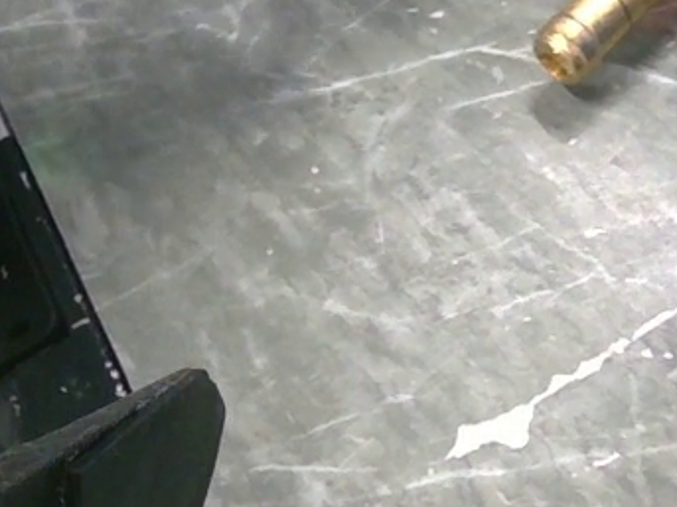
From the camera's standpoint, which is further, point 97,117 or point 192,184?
point 97,117

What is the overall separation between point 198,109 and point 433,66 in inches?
4.65

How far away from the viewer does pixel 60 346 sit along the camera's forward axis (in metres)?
0.408

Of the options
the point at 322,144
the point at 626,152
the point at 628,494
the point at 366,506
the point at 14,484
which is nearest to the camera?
the point at 14,484

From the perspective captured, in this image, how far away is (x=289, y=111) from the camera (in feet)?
1.413

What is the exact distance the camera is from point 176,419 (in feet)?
0.453

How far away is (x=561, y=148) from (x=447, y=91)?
6.4cm

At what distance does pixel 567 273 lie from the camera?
0.360 m

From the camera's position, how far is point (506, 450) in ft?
1.107

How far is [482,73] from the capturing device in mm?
412

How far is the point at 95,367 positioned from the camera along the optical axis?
1.309ft

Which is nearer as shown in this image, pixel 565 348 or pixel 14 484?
pixel 14 484

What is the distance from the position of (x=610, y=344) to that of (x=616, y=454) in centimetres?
4.6

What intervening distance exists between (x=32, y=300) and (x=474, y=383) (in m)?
0.203

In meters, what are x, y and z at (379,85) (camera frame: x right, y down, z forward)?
(0.022, -0.081, 0.424)

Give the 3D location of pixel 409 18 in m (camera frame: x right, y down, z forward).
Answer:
(0.037, -0.118, 0.435)

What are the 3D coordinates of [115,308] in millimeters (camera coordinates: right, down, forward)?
(-98, 26, 411)

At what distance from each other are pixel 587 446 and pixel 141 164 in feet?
0.826

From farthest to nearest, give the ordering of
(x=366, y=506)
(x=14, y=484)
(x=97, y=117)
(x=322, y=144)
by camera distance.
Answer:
(x=97, y=117) → (x=322, y=144) → (x=366, y=506) → (x=14, y=484)

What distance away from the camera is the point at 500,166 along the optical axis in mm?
389

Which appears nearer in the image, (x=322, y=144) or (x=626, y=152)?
(x=626, y=152)

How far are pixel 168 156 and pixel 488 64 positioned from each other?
16.1 cm

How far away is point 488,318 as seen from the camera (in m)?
0.362
